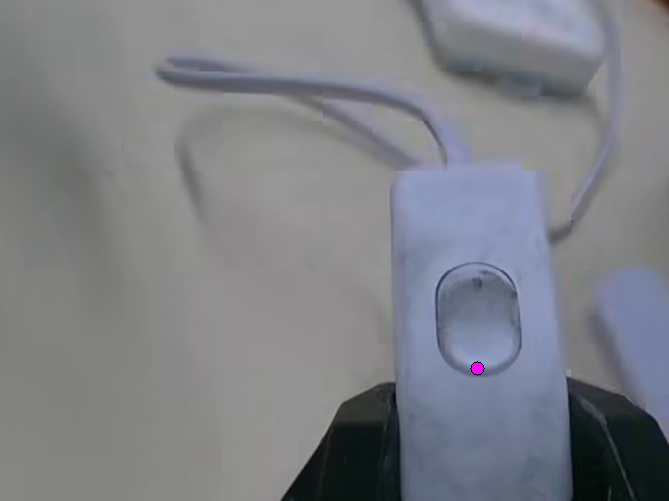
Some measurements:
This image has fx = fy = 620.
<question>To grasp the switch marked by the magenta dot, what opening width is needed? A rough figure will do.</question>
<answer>1 cm.</answer>
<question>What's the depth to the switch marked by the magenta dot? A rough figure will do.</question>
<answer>8 cm.</answer>
